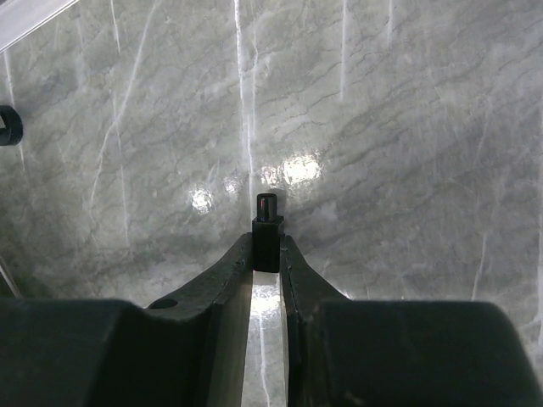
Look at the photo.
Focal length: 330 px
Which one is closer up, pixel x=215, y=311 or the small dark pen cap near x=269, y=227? pixel x=215, y=311
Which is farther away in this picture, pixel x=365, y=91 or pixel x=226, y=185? pixel x=226, y=185
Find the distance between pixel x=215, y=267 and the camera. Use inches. 4.1 inches
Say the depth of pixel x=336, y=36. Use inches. 5.1 inches
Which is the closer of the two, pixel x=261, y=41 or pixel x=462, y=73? pixel x=462, y=73
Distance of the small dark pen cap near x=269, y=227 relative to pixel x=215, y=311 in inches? 2.8 inches
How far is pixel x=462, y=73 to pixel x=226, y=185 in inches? 4.1 inches
